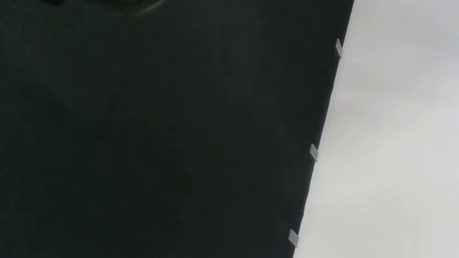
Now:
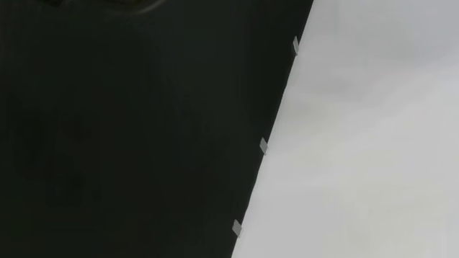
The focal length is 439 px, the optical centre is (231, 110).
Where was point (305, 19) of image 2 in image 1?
[346, 21]
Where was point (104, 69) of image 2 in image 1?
[145, 81]
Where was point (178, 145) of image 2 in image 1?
[225, 154]
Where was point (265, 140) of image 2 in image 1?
[315, 147]
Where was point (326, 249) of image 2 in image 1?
[389, 255]
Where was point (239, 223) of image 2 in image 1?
[295, 232]
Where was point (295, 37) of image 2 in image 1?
[338, 40]
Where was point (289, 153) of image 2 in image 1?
[341, 158]
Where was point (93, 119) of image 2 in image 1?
[138, 130]
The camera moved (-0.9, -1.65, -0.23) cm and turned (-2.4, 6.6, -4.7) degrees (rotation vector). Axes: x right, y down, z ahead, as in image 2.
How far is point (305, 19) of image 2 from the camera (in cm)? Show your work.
Same point in image 1: (346, 21)
Lens distortion: small
Without the rotation = (346, 21) rotated by (2.4, -6.6, 4.7) degrees = (302, 12)
Parallax in y = 12 − 19 = -7 px, too small to triangulate
Depth ≈ 99.6 cm
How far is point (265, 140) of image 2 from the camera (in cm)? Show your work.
Same point in image 1: (315, 147)
Lens distortion: small
Without the rotation = (315, 147) rotated by (2.4, -6.6, 4.7) degrees = (261, 133)
Parallax in y = 133 − 140 = -7 px, too small to triangulate
Depth ≈ 85.6 cm
